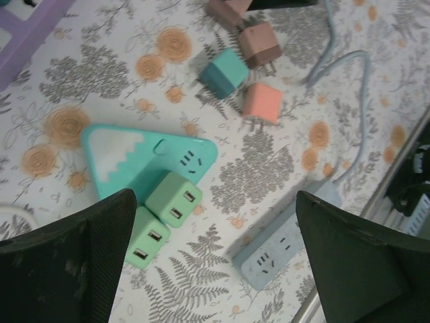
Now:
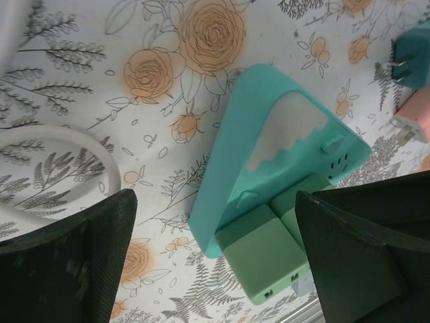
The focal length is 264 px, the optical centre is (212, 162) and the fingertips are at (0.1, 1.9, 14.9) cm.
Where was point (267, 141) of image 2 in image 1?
[102, 160]
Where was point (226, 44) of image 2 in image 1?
[78, 127]
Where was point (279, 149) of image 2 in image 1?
[117, 161]
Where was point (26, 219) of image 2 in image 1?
out of view
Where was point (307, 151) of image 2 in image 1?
[145, 157]
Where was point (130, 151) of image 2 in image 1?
[46, 208]
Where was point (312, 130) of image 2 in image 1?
[135, 144]
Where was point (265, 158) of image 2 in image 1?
[109, 170]
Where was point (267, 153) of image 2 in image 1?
[109, 167]
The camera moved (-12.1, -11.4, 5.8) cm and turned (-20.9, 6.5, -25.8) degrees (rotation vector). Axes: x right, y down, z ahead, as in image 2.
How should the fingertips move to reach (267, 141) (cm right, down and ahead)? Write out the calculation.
In image 1: (102, 160)
Lens distortion: small
With the camera's turn undone = (102, 160) rotated by (20.9, -6.5, 25.8) degrees = (89, -7)
Disparity in x = 89 - 267 = -178 px
Pixels from centre = 89 - 212 = -123 px
Depth = (focal length * move right - pixels from centre * move ahead) / disparity = (264 * (-12.1) - (-123) * 5.8) / (-178) = (-3194.4 - (-713.4)) / (-178) = -2481 / (-178) = 13.9 cm
Right of the camera = (x - centre x) * depth / focal length = (267 - 212) * 13.9 / 264 = 2.9 cm
Down from the camera = (y - centre y) * depth / focal length = (141 - 162) * 13.9 / 264 = -1.1 cm
Offset = (right, down, depth) - fingertips = (2.9, -1.1, 13.9) - (0.1, 1.9, 14.9) = (2.8, -3.0, -1.0) cm
Between the fingers? no
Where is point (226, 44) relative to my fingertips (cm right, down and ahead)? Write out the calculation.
In image 1: (78, 127)
Lens distortion: small
With the camera's turn undone = (78, 127) rotated by (20.9, -6.5, 25.8) degrees = (71, -66)
Disparity in x = 71 - 226 = -155 px
Pixels from centre = 71 - 212 = -141 px
Depth = (focal length * move right - pixels from centre * move ahead) / disparity = (264 * (-12.1) - (-141) * 5.8) / (-155) = (-3194.4 - (-817.8)) / (-155) = -2376.6 / (-155) = 15.3 cm
Right of the camera = (x - centre x) * depth / focal length = (226 - 212) * 15.3 / 264 = 0.8 cm
Down from the camera = (y - centre y) * depth / focal length = (44 - 162) * 15.3 / 264 = -6.8 cm
Offset = (right, down, depth) - fingertips = (0.8, -6.8, 15.3) - (0.1, 1.9, 14.9) = (0.7, -8.7, 0.4) cm
Between the fingers? no
